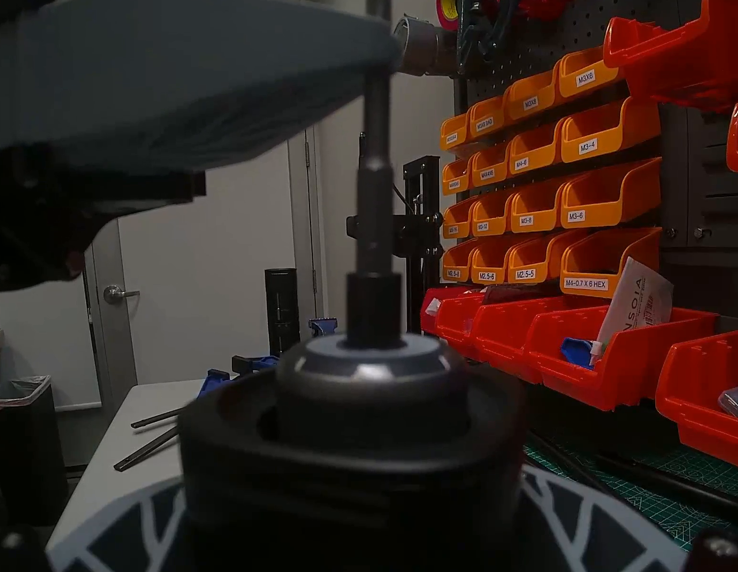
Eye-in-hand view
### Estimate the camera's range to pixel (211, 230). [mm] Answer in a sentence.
From the lens, pixel (211, 230) is about 2298 millimeters away.

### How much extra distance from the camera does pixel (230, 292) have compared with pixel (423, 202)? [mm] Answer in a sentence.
The front-to-back separation from pixel (423, 202) back to pixel (230, 292) is 1575 millimeters.

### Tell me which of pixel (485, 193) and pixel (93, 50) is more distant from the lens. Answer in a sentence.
Measured from the camera, the farther of pixel (485, 193) and pixel (93, 50) is pixel (485, 193).

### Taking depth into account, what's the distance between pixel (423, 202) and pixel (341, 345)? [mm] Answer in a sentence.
The estimated distance from pixel (341, 345) to pixel (423, 202) is 702 millimeters.

